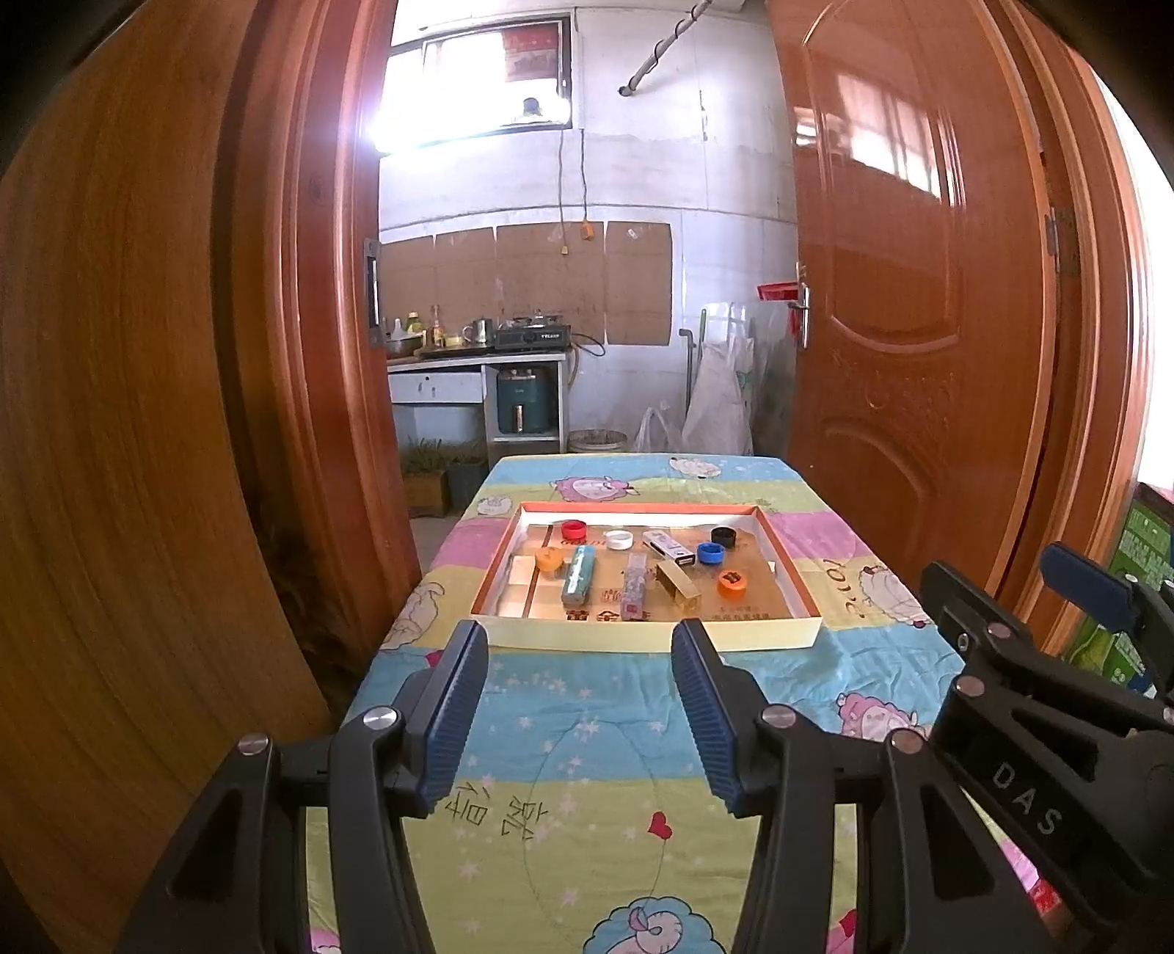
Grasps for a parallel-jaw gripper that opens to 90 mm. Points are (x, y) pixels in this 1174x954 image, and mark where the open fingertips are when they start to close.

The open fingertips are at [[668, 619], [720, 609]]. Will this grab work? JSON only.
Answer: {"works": false, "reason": "slips"}

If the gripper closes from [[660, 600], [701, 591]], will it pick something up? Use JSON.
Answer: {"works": true}

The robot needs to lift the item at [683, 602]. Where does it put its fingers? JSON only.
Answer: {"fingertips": [[655, 600], [704, 590]]}

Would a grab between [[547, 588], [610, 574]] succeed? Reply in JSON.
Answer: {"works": true}

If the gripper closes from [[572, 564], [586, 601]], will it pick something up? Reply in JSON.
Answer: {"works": false, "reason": "too_narrow"}

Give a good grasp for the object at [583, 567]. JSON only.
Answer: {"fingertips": [[559, 578], [602, 581]]}

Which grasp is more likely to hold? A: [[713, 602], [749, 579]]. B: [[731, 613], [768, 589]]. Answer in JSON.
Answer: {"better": "A", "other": "misses"}

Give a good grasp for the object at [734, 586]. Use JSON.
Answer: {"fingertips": [[705, 586], [756, 594]]}

